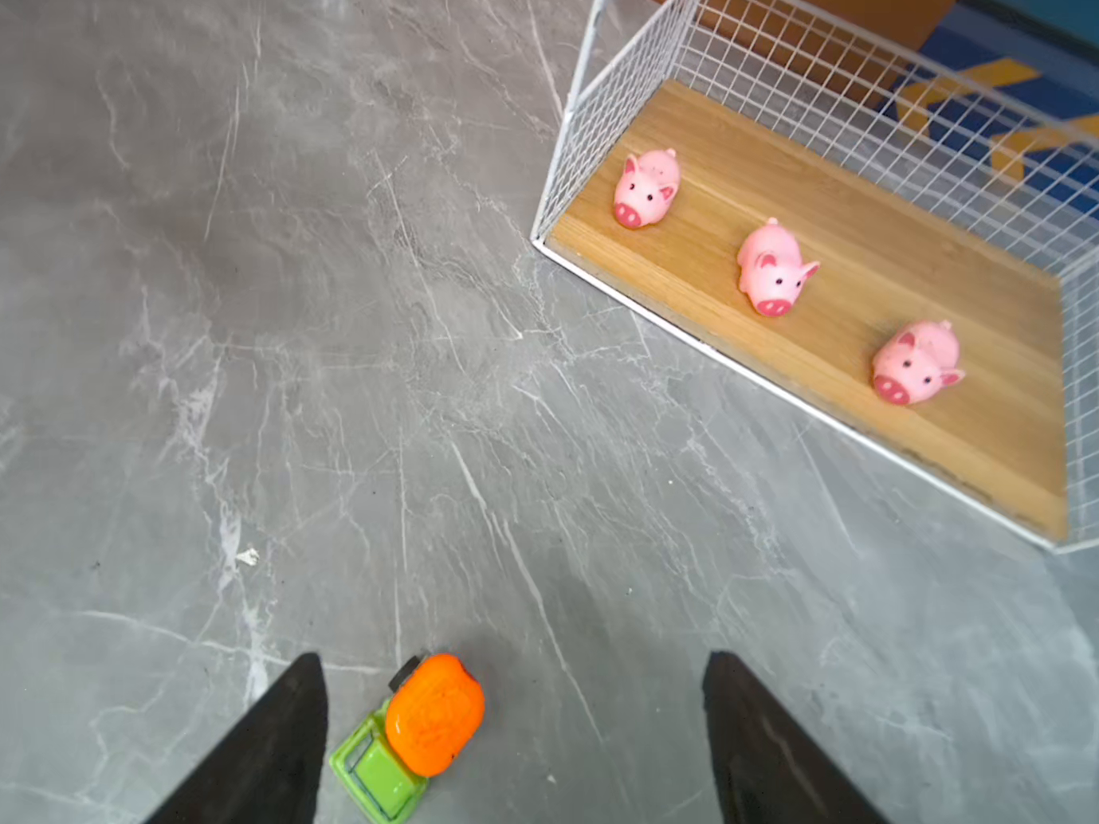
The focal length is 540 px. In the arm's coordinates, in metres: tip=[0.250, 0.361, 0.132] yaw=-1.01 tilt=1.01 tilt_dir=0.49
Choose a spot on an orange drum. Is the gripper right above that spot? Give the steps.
Orange drum: pixel (418, 738)
Going straight down, the gripper lands at: (476, 696)
Offset right in the image ~ -0.017 m
Offset up in the image ~ -0.010 m
Image right, in the arm's axes = (cos(yaw), sin(yaw)) = (cos(-1.01), sin(-1.01)) = (0.532, -0.847)
Image up, in the arm's axes = (-sin(yaw), cos(yaw)) = (0.847, 0.532)
Move = offset right * image right + offset up * image up = -0.017 * (0.532, -0.847) + (-0.010) * (0.847, 0.532) = (-0.018, 0.009) m
New position = tip + move = (0.250, 0.361) + (-0.018, 0.009) = (0.232, 0.370) m
Distance to move = sqrt((-0.018)**2 + 0.009**2) = 0.02012 m
Lined up (within 0.02 m)? 0.02012 >= 0.02, so no
